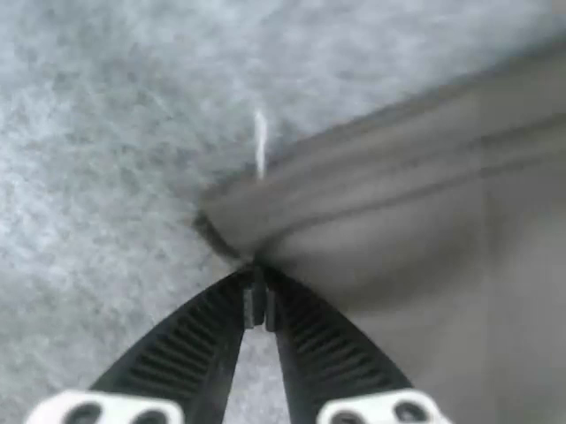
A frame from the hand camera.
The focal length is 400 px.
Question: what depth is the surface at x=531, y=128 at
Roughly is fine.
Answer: 0.11 m

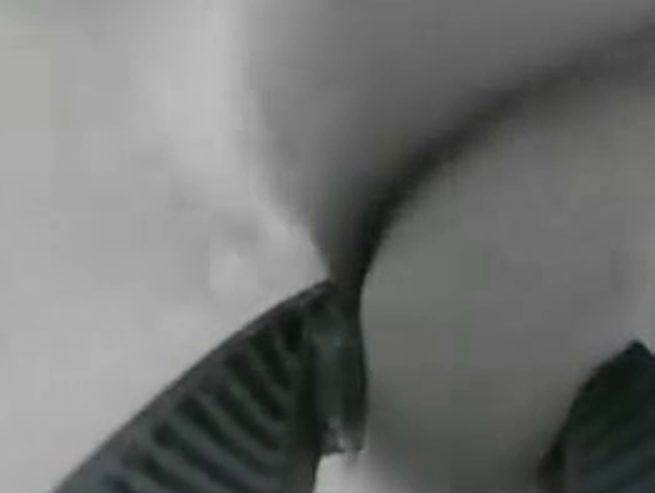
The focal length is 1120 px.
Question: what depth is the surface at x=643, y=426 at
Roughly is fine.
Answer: 0.10 m

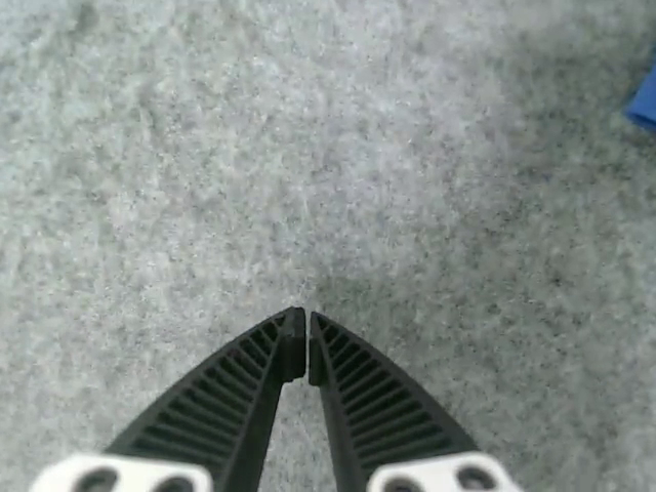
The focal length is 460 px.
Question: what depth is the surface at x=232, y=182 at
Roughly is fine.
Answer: 0.14 m

